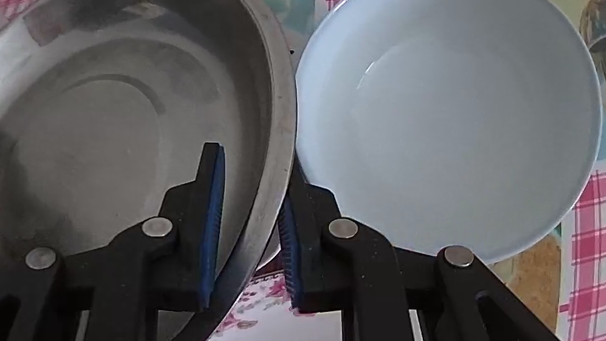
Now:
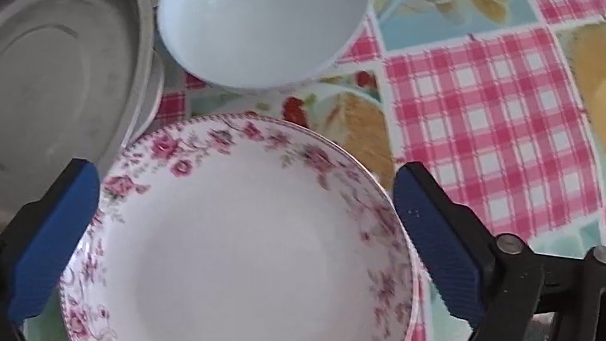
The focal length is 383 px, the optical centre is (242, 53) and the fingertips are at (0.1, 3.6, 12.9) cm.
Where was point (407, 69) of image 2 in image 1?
[593, 191]
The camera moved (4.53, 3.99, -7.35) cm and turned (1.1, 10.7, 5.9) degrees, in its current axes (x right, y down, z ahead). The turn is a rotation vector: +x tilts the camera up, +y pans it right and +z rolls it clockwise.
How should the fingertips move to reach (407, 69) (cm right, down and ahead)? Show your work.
Match in image 1: (593, 191)
Lens distortion: too large to triangulate
Estimated depth ≈ 20.8 cm
Right of the camera ≈ 9.5 cm
Down from the camera ≈ 0.9 cm
From the fingertips = (right, down, depth) - fingertips = (9.5, 0.9, 20.8) - (0.1, 3.6, 12.9) = (9.4, -2.7, 7.9) cm
If I closed now, would that point be between the fingertips? no
